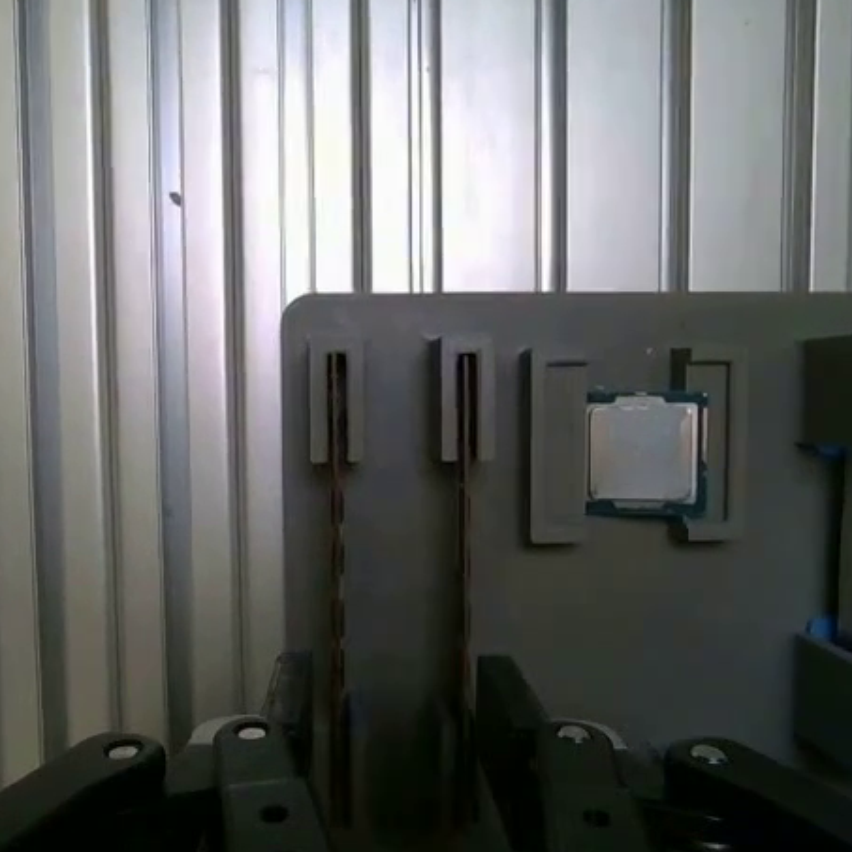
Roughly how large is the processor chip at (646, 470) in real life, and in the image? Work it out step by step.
Actual span ≈ 3.6 cm
Opposite edges: (646, 394), (646, 514)
Span in pixels = 514 - 394 = 120 px
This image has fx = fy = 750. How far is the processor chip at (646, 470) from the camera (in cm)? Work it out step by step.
Distance from the camera = focal length × actual span / span in pixels = 750 × 3.6 / 120 = 22.5 cm
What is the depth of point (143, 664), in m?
0.24
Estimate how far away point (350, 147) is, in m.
0.23
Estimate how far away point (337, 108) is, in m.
0.23
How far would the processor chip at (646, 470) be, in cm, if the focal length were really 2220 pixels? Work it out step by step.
Distance from the camera = focal length × actual span / span in pixels = 2220 × 3.6 / 120 = 66.6 cm
